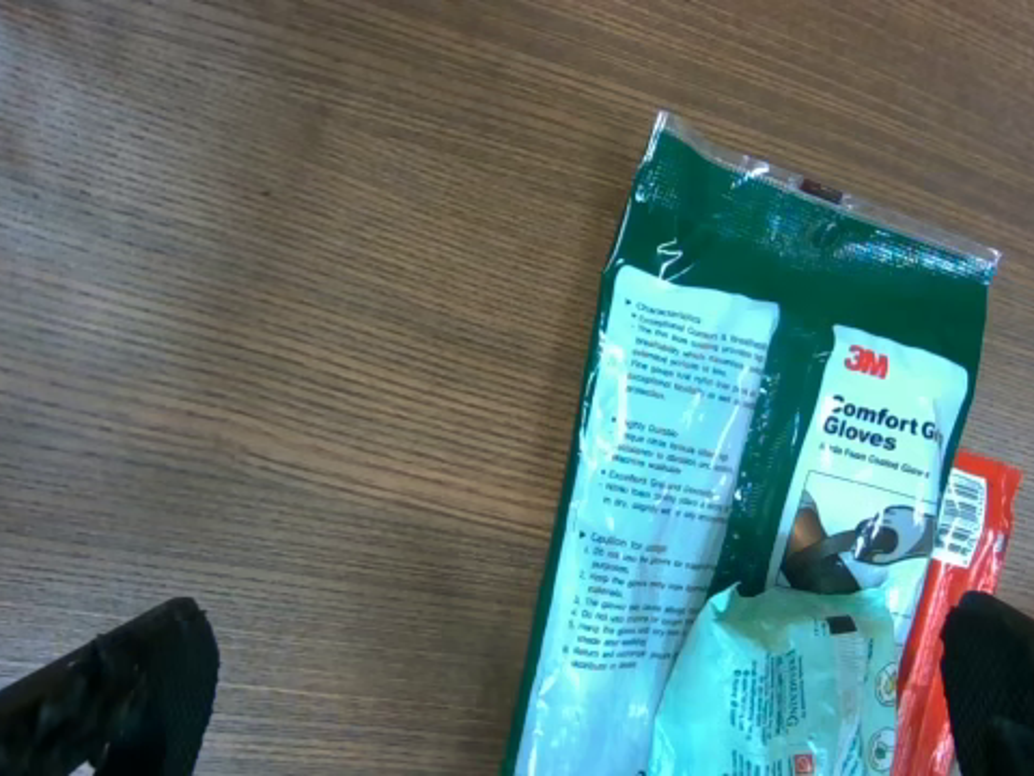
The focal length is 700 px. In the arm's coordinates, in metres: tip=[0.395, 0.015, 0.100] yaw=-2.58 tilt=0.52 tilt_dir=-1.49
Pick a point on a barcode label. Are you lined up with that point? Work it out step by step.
Barcode label: pixel (963, 492)
Where the gripper would land: (481, 506)
Gap right in the picture: about 0.164 m
Gap up in the picture: about 0.001 m
Picture right, in the arm's axes = (cos(yaw), sin(yaw)) = (cos(-2.58), sin(-2.58)) = (-0.846, -0.533)
Picture up, in the arm's axes = (-sin(yaw), cos(yaw)) = (0.533, -0.846)
Move = gap right * picture right + gap up * picture up = 0.164 * (-0.846, -0.533) + 0.001 * (0.533, -0.846) = (-0.138, -0.088) m
Goal = tip + move = (0.395, 0.015) + (-0.138, -0.088) = (0.257, -0.073) m
Distance to move = sqrt((-0.138)^2 + (-0.088)^2) = 0.164 m
Lined up (within 0.02 m)? 0.164 >= 0.02, so no
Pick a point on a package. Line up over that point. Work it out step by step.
Package: pixel (791, 320)
Where the gripper would land: (481, 506)
Gap right in the picture: about 0.091 m
Gap up in the picture: about 0.056 m
Picture right, in the arm's axes = (cos(yaw), sin(yaw)) = (cos(-2.58), sin(-2.58)) = (-0.846, -0.533)
Picture up, in the arm's axes = (-sin(yaw), cos(yaw)) = (0.533, -0.846)
Move = gap right * picture right + gap up * picture up = 0.091 * (-0.846, -0.533) + 0.056 * (0.533, -0.846) = (-0.047, -0.096) m
Goal = tip + move = (0.395, 0.015) + (-0.047, -0.096) = (0.348, -0.081) m
Distance to move = sqrt((-0.047)^2 + (-0.096)^2) = 0.107 m
Lined up already (within 0.02 m)? 0.107 >= 0.02, so no
